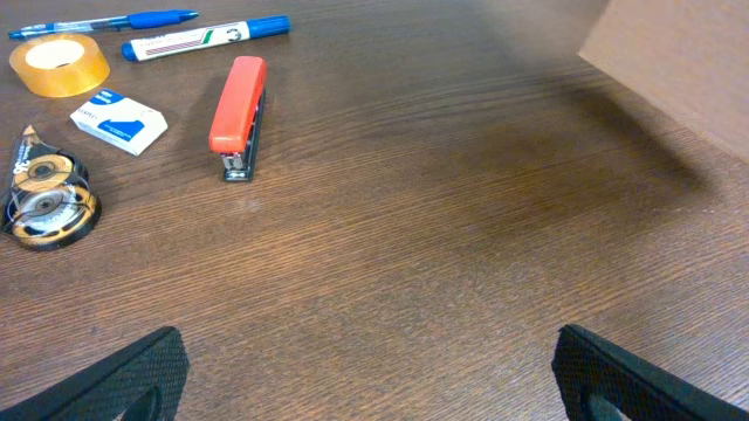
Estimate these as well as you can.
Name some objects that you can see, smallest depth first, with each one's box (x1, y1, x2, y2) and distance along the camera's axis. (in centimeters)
black tape dispenser: [0, 125, 102, 250], 21.2 cm
red stapler: [209, 56, 267, 181], 21.9 cm
white eraser: [70, 89, 167, 156], 24.7 cm
yellow tape roll: [9, 34, 110, 97], 27.0 cm
blue and white marker: [122, 15, 291, 62], 30.8 cm
blue pen: [8, 9, 199, 40], 32.9 cm

